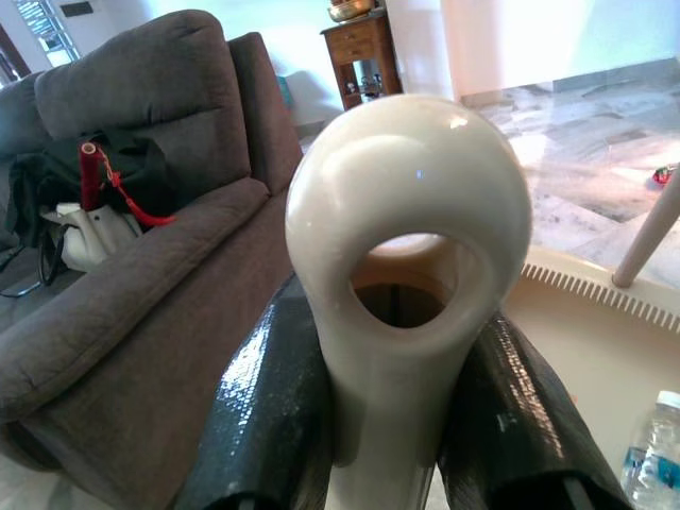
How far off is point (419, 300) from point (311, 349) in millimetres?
18

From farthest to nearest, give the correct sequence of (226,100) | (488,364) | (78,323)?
(226,100) → (78,323) → (488,364)

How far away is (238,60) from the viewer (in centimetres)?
105.1

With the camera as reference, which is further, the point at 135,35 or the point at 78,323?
the point at 135,35

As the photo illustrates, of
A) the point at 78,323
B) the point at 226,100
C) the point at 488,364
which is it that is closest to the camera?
the point at 488,364

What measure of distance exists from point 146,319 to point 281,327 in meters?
0.852

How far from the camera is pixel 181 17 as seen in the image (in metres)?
0.945

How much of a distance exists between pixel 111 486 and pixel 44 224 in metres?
0.676

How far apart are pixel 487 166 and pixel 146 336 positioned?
0.875m

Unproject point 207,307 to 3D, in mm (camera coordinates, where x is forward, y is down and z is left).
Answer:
(912, 115, 282)

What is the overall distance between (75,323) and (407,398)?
872mm

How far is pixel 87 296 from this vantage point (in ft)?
2.653

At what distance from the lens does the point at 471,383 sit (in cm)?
6.4

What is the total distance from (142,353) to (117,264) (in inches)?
7.23

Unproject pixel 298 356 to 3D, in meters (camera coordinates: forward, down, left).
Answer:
(0.062, 0.015, 0.006)

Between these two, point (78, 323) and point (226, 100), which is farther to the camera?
point (226, 100)

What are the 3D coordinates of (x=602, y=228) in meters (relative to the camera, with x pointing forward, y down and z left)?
(1.362, -0.076, -0.831)

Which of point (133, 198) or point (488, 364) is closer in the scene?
point (488, 364)

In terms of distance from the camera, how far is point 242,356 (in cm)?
6.9

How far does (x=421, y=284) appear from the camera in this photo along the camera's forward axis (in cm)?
6.4

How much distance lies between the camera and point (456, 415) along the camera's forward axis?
6.6 centimetres

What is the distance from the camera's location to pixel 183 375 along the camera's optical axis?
88.1 cm

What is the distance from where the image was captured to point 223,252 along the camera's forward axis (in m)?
0.948
